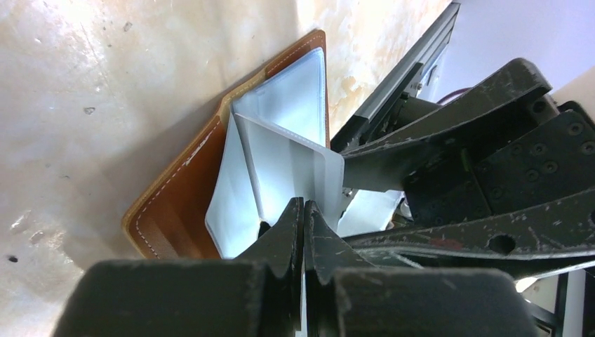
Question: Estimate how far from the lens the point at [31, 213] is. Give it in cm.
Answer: 9.1 centimeters

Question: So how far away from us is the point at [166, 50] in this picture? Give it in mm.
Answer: 108 millimeters

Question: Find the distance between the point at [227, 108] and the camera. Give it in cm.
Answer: 14.3 centimeters

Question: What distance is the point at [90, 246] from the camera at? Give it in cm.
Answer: 11.2 centimeters

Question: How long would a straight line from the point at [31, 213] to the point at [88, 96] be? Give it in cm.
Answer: 3.9 centimeters

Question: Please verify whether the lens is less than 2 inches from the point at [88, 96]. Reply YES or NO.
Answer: NO

